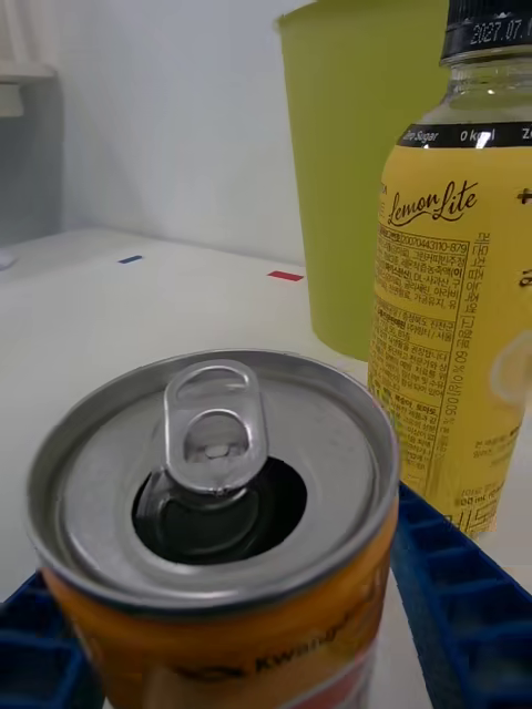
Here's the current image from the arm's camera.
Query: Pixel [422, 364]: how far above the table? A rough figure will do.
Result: About 9 cm.
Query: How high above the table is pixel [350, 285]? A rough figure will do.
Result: About 6 cm.
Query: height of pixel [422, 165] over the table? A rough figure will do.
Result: About 16 cm.
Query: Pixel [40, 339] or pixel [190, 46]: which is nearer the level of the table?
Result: Pixel [40, 339].
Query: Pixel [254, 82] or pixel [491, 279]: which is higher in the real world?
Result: Pixel [254, 82].
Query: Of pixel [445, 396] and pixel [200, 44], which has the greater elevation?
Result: Pixel [200, 44].
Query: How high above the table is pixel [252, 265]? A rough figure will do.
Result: About 0 cm.
